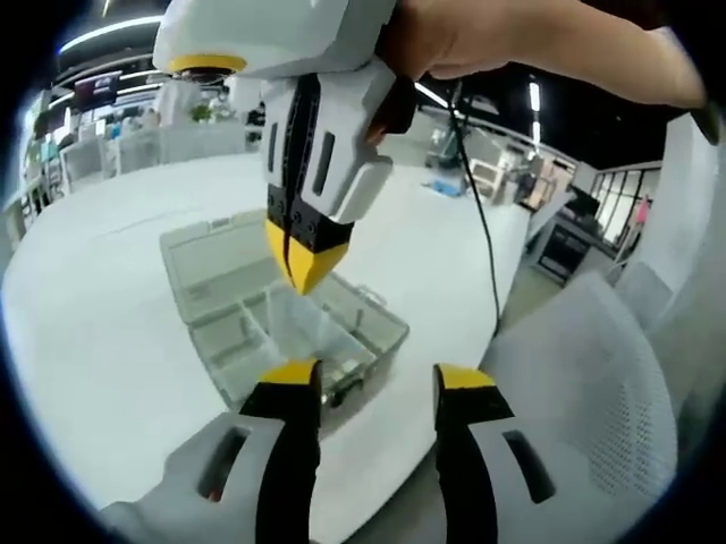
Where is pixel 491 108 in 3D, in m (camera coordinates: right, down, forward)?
(2.344, -3.035, 3.583)

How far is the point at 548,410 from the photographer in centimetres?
13.3

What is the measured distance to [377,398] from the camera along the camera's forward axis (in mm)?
193

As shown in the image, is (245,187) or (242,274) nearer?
(242,274)

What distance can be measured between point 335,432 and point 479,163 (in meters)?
1.333

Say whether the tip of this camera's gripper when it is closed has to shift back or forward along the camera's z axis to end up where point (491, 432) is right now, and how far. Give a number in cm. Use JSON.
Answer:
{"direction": "back", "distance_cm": 7.0}

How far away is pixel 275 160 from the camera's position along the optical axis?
107mm

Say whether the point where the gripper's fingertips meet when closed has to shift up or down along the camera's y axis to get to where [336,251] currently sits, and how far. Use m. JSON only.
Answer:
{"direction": "up", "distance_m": 0.056}

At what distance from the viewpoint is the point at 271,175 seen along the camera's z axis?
4.46 inches

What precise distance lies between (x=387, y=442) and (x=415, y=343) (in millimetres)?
122

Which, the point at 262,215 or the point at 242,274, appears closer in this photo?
the point at 242,274

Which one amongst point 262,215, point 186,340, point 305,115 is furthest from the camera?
point 262,215

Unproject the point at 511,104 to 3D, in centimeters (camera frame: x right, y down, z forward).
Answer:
(265.9, -303.0, 330.4)

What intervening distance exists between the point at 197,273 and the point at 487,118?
529.3 cm

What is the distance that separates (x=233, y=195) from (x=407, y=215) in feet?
1.481

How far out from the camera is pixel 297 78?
0.271 feet

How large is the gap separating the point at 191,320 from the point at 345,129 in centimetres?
19.3

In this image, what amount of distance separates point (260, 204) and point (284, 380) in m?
0.489

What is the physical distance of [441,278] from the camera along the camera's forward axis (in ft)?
1.288

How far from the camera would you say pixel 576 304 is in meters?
0.185

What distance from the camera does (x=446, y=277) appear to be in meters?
0.399

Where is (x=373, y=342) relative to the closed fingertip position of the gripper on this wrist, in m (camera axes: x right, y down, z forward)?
(0.004, 0.032, 0.115)

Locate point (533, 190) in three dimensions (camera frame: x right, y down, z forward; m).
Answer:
(3.229, -1.438, 3.882)

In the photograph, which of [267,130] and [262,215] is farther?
[262,215]

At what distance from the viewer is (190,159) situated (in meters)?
0.779

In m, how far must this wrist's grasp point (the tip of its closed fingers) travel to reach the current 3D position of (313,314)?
0.096

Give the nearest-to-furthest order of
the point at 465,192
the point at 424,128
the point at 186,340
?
the point at 186,340 → the point at 465,192 → the point at 424,128
